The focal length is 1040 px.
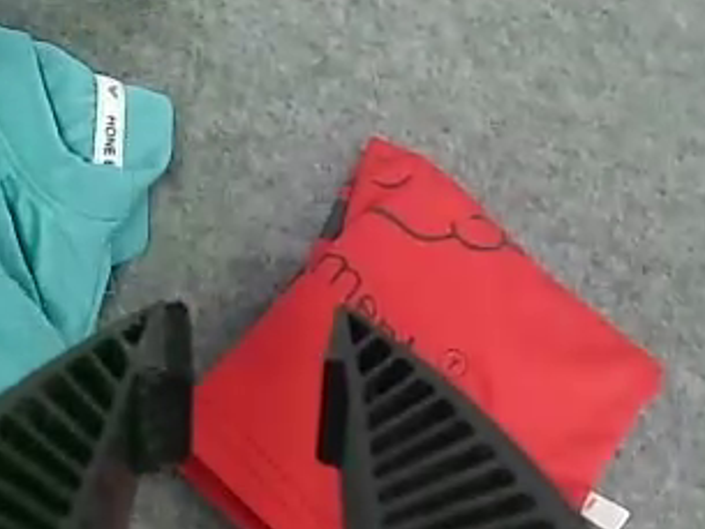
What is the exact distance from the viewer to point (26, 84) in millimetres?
335

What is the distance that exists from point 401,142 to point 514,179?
61mm

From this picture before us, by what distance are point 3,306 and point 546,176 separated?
0.27 metres

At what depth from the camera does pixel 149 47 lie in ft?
1.28

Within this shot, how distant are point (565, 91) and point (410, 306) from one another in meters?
0.17

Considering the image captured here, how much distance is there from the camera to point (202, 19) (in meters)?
0.41

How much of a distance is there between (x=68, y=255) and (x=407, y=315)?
0.431ft

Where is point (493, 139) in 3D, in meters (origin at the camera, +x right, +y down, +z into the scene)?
(0.064, -0.057, 0.477)

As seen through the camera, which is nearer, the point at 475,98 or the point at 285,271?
the point at 285,271

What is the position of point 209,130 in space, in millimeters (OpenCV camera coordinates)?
(-55, -52, 397)

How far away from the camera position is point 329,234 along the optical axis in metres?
0.41

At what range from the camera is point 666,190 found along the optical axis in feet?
1.73

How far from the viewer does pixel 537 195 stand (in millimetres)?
482

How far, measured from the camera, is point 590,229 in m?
0.49

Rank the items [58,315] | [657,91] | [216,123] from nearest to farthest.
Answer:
[58,315]
[216,123]
[657,91]

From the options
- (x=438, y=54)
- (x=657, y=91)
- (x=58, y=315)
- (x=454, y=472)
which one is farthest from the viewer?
(x=657, y=91)

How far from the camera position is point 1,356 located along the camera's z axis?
0.32 metres

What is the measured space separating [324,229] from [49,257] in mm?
117

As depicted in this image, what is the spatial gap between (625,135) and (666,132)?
0.03 metres

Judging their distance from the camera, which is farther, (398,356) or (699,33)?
(699,33)

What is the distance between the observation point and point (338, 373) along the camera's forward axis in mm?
123

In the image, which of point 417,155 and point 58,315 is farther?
point 417,155

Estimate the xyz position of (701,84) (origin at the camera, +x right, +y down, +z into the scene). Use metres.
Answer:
(0.185, -0.097, 0.567)
